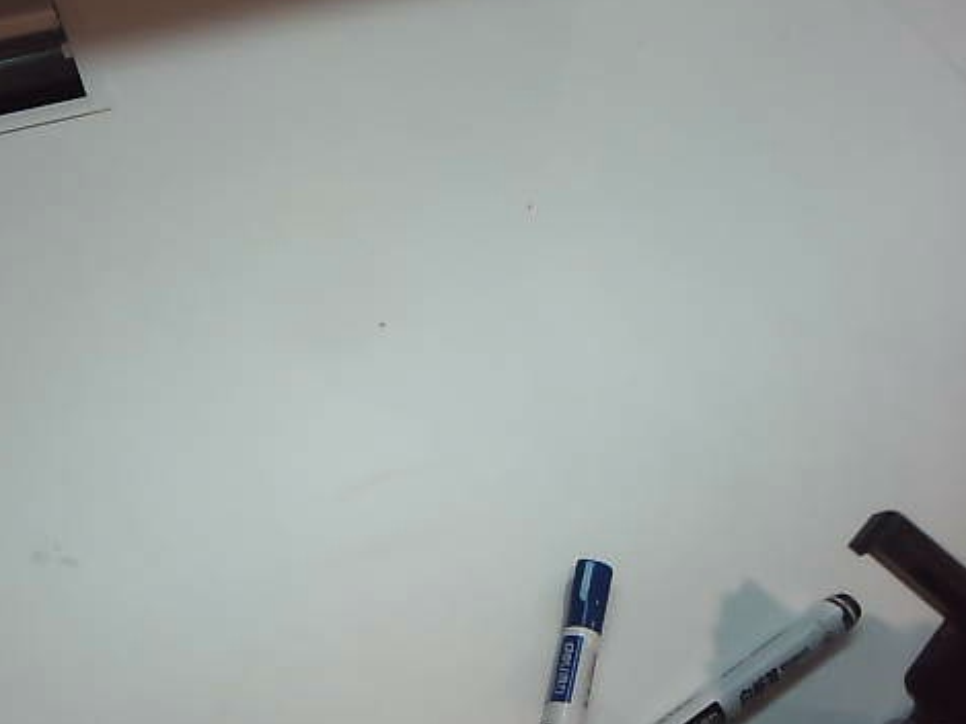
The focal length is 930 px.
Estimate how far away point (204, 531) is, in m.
0.416
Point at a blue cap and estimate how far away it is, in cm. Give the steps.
Location: (590, 589)
Opposite edges: (583, 625), (595, 560)
Size in the image = sqrt((595 - 583)^2 + (625 - 560)^2) = 66 px
Actual size: about 2.9 cm
Depth = focal length * actual size / size in the image = 930 * 2.9 / 66 = 40.9 cm
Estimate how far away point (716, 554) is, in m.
0.417
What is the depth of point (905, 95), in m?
0.577
